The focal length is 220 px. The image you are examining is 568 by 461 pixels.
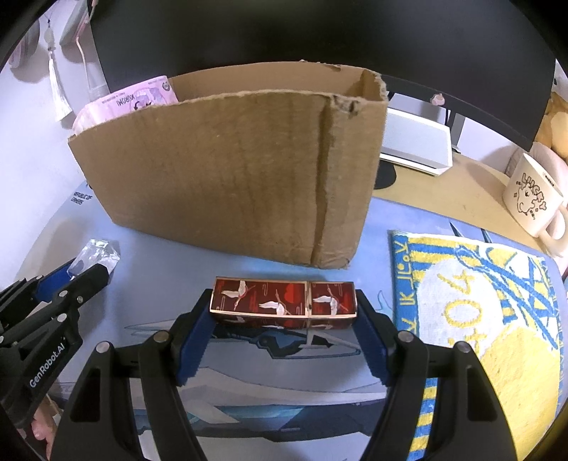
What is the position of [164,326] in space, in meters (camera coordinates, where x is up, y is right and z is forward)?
(-0.057, -0.075, 0.116)

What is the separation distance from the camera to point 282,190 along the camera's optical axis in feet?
0.285

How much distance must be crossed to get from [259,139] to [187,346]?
0.079m

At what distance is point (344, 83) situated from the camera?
160mm

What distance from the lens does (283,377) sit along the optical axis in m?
0.098

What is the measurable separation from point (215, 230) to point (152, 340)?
7.4 cm

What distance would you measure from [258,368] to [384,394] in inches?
2.81

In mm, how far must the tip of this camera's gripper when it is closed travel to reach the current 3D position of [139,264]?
117

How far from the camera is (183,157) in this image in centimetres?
8.5

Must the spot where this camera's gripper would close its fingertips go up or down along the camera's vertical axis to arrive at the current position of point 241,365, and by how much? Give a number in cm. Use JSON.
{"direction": "down", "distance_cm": 3.4}

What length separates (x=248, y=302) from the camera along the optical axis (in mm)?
102

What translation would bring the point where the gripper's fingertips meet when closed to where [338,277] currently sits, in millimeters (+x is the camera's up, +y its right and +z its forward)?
(10, 34, 7)

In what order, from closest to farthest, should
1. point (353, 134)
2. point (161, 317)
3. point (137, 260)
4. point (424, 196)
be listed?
1. point (353, 134)
2. point (161, 317)
3. point (137, 260)
4. point (424, 196)

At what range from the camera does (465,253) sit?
0.453ft

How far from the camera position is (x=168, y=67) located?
0.588 ft

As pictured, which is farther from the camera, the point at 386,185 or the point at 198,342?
the point at 386,185

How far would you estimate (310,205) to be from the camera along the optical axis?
89 mm

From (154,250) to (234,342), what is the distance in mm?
100

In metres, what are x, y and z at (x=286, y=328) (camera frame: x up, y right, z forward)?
(-0.052, 0.002, 0.116)

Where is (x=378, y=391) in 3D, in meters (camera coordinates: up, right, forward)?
(-0.084, 0.051, 0.087)

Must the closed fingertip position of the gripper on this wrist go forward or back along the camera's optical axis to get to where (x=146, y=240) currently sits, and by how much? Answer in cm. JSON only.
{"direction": "forward", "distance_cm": 3.3}

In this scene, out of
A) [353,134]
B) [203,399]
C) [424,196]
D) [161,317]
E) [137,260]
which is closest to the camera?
[353,134]

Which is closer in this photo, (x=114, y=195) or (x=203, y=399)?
(x=203, y=399)

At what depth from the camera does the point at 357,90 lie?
0.162m

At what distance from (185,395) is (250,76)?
0.862 ft

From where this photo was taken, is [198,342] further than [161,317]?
No

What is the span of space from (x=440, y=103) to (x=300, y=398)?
273 millimetres
